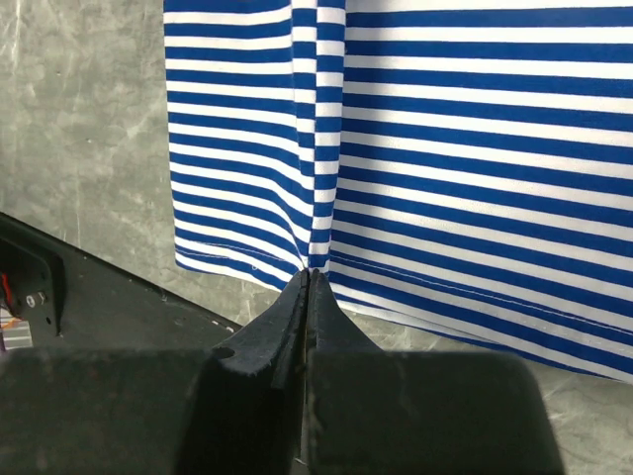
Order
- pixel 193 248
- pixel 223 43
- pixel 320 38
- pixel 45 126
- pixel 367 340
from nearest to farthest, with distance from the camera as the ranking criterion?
pixel 367 340
pixel 320 38
pixel 223 43
pixel 193 248
pixel 45 126

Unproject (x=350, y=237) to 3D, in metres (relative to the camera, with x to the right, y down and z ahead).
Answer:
(0.011, 0.001, 0.168)

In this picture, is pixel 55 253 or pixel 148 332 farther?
pixel 55 253

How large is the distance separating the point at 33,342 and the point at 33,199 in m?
0.137

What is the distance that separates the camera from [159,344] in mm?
259

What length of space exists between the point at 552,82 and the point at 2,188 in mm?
377

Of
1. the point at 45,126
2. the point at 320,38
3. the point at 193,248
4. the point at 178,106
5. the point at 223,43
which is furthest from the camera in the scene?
the point at 45,126

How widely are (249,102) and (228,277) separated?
9.5cm

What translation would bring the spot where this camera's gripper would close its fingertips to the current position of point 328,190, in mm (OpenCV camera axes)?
(7, -36, 1)

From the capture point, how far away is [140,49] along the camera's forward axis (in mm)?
202

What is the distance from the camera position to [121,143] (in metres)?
0.228

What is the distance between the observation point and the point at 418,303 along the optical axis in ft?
0.532

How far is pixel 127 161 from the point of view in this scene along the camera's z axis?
0.755ft

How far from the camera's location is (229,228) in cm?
20.0

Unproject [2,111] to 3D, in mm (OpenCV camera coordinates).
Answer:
(-232, -90, 277)

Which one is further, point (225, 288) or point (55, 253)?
point (55, 253)

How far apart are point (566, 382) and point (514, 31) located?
12.8 centimetres

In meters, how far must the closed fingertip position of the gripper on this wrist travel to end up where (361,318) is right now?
0.044

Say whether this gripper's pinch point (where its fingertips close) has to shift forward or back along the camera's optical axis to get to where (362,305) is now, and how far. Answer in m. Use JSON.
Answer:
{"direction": "forward", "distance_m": 0.025}

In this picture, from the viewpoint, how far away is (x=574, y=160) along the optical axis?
125 mm

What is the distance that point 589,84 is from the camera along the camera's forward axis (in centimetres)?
11.8

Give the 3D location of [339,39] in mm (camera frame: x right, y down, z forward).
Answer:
(5, -70, 138)

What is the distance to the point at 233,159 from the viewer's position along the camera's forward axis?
0.187 metres

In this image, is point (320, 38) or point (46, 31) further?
point (46, 31)

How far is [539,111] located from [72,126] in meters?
0.261

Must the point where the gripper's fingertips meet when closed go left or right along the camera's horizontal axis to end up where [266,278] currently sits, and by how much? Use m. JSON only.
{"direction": "left", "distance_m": 0.024}

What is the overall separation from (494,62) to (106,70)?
0.204 meters
